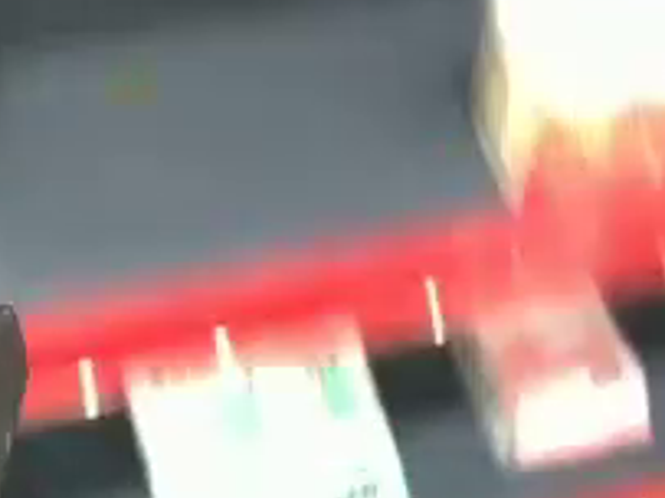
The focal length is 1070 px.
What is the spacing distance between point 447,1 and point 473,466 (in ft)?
1.309

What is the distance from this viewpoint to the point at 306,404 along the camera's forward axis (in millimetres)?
751

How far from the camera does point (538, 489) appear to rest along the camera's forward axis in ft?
2.611

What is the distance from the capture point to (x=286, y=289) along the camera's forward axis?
0.437 meters

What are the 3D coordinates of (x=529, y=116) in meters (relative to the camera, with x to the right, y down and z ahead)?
(0.078, -0.051, 0.428)

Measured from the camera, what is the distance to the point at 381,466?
0.759 m

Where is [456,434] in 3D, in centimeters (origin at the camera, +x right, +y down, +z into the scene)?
(10.0, 14.4, 82.3)

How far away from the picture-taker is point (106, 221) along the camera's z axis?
450mm

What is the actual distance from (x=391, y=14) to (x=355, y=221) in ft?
0.404

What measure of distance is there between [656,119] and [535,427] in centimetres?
42.0

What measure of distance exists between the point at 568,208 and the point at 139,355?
0.187m

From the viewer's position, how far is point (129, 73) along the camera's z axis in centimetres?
50.0

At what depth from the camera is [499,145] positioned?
460 millimetres

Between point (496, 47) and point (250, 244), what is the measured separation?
0.410ft

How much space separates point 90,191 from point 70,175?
0.041ft

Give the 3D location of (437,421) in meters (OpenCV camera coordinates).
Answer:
(0.085, 0.135, 0.829)

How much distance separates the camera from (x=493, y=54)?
0.445 m

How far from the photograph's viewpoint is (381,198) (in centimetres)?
45.7
